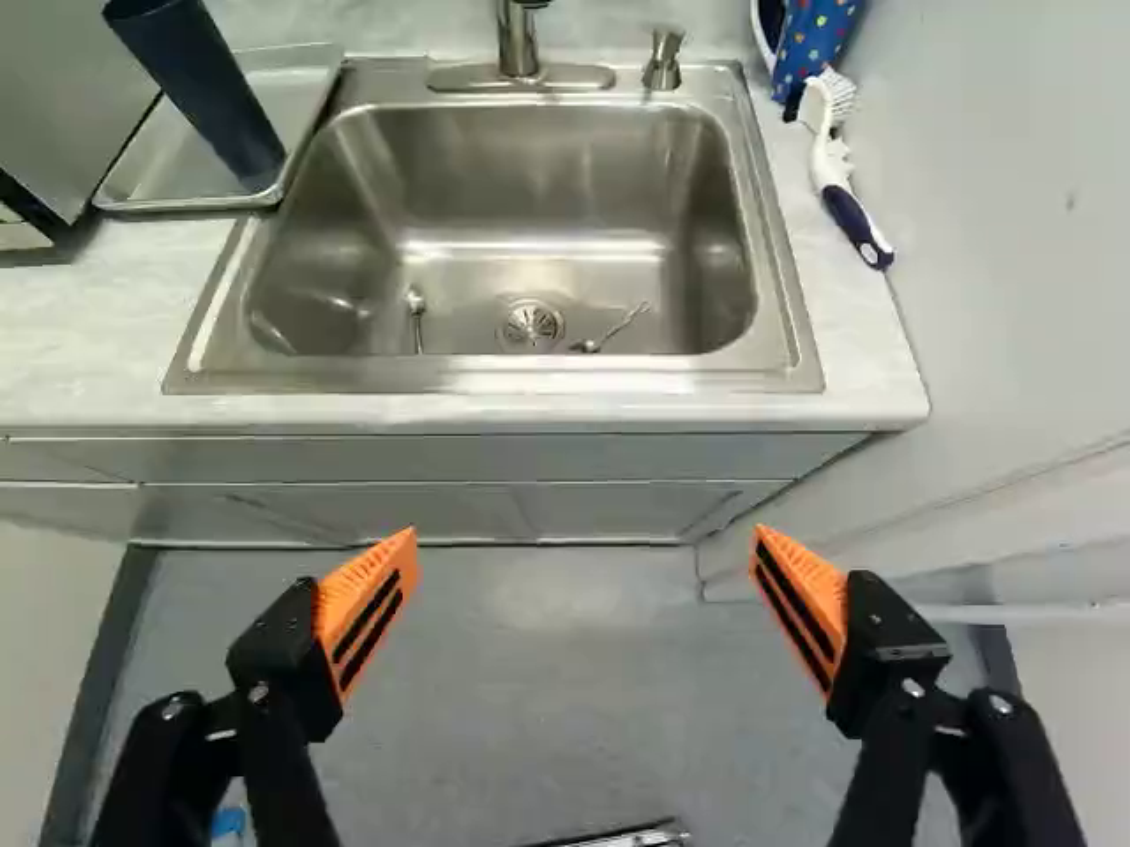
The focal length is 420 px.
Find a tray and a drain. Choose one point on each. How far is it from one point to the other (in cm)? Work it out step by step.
Tray: at (166, 172), depth ≈ 51.7 cm
Drain: at (535, 327), depth ≈ 69.0 cm
Offset in the image plane ≈ 47.7 cm
Depth offset = 69.0 - 51.7 = 17.3 cm
Total distance = √(offset in the image plane² + depth offset²) = √(47.7² + 17.3²) = 50.7 cm
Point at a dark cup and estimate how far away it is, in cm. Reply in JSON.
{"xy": [173, 39], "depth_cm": 37.2}
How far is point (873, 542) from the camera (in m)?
0.473
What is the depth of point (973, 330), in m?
0.348
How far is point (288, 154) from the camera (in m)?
0.515
